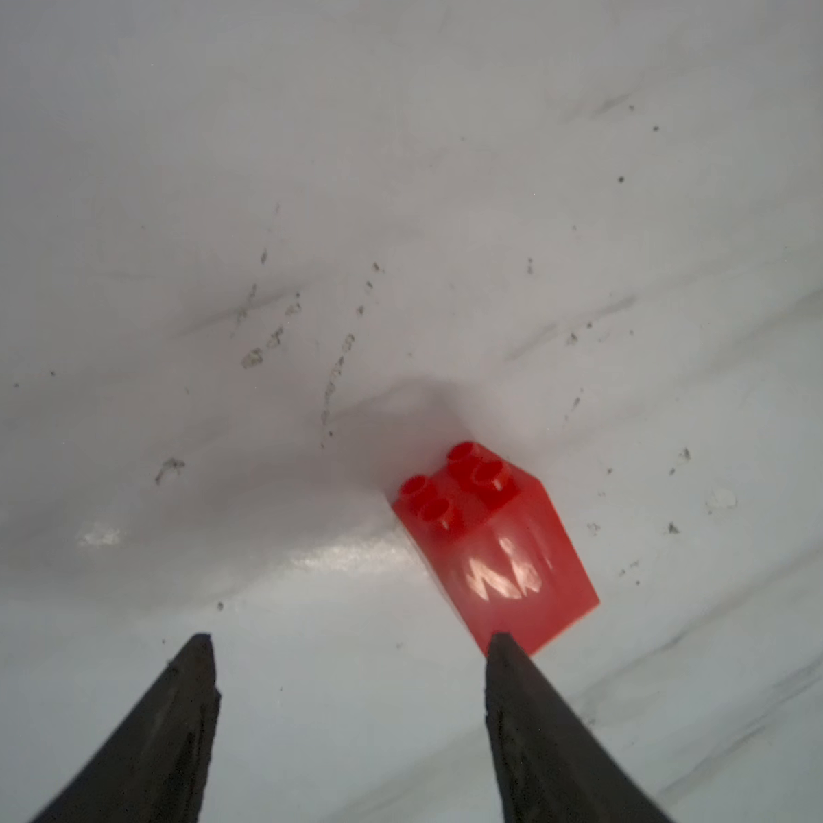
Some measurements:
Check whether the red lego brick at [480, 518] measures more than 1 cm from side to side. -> yes
